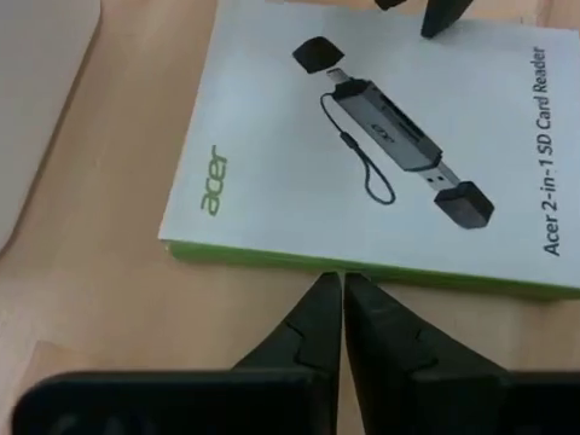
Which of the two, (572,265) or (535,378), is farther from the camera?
(572,265)

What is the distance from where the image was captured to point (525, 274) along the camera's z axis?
97 mm

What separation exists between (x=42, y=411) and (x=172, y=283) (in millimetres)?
84

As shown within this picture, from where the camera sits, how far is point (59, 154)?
13.2cm

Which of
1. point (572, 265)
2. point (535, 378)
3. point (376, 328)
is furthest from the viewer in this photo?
point (572, 265)

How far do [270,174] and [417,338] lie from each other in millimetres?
59

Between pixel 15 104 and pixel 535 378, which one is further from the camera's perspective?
pixel 15 104

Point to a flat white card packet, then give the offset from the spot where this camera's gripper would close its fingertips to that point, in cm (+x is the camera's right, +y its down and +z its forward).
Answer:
(388, 145), offset (1.3, -4.0, 0.0)

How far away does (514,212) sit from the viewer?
0.336 feet

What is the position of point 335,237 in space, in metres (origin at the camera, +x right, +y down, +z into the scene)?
(0.012, 0.005, 0.102)

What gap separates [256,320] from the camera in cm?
11.4

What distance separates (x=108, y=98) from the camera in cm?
13.7

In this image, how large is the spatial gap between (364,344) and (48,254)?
0.331 feet

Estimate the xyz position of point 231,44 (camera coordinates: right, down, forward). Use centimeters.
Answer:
(-1.8, -5.3, 12.0)

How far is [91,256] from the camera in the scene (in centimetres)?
12.2

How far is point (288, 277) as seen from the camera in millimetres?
117

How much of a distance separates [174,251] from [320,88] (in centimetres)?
6.3

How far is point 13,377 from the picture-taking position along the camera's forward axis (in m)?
0.114
